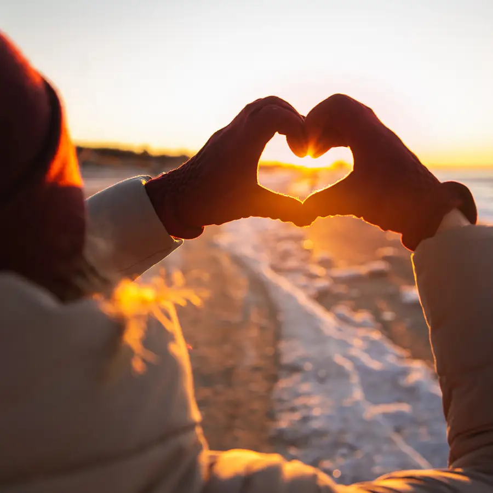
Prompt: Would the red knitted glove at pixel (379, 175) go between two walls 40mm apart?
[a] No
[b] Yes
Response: a

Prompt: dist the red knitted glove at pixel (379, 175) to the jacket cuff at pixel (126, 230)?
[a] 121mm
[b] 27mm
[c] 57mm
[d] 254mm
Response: d

